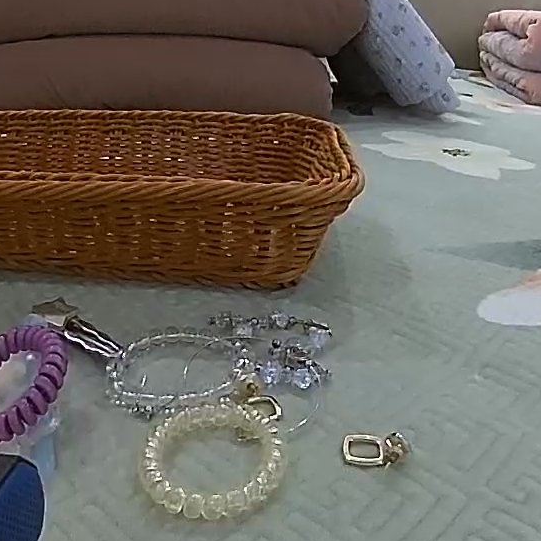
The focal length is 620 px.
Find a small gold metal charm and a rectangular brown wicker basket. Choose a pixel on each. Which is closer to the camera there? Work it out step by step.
Small gold metal charm: pixel (361, 451), depth ≈ 21.2 cm
Rectangular brown wicker basket: pixel (222, 199), depth ≈ 27.3 cm
Comparison: 21.2 < 27.3
Answer: small gold metal charm
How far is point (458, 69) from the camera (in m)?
1.729
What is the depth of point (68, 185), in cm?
26.7
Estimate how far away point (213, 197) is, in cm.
27.3
